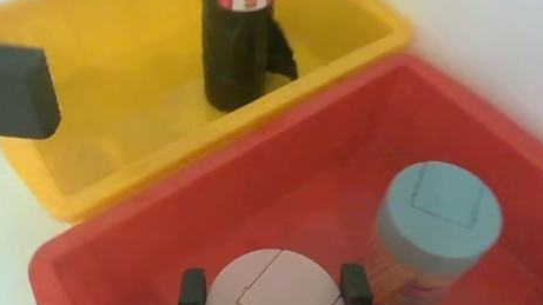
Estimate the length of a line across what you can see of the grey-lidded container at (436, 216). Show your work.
Physical size ≈ 4.6 cm
Edges: (385, 198), (463, 273)
Apparent size = sqrt((463 - 385)^2 + (273 - 198)^2) = 108 px
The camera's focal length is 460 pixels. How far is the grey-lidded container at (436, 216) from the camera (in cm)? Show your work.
Distance = focal length * physical size / apparent size = 460 * 4.6 / 108 = 19.6 cm
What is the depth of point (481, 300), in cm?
25.6
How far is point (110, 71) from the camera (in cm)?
35.4
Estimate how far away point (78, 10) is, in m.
0.319
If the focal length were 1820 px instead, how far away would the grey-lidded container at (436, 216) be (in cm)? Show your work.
Distance = focal length * physical size / apparent size = 1820 * 4.6 / 108 = 77.5 cm
